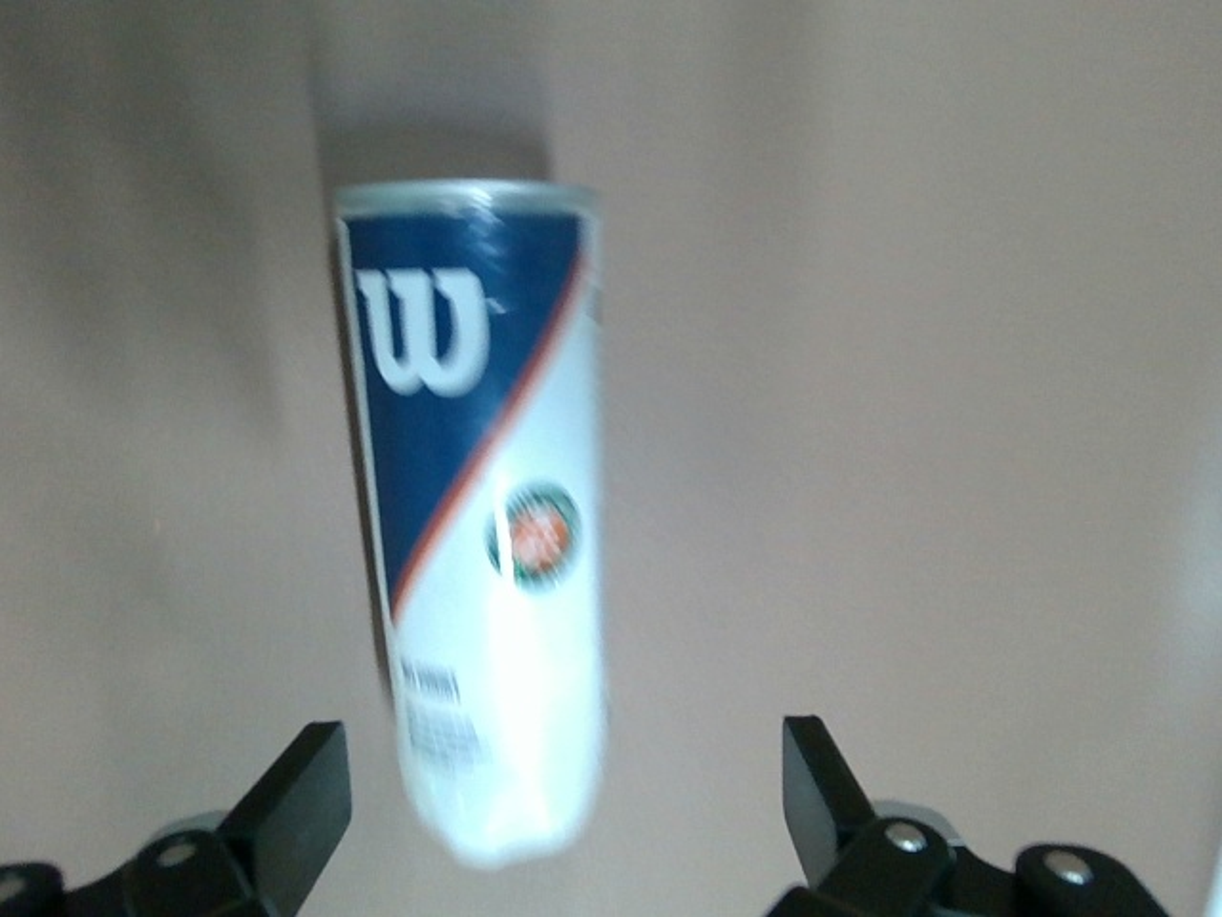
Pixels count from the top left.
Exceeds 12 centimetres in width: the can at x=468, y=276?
No

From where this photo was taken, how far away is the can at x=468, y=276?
I'd say 190 millimetres.

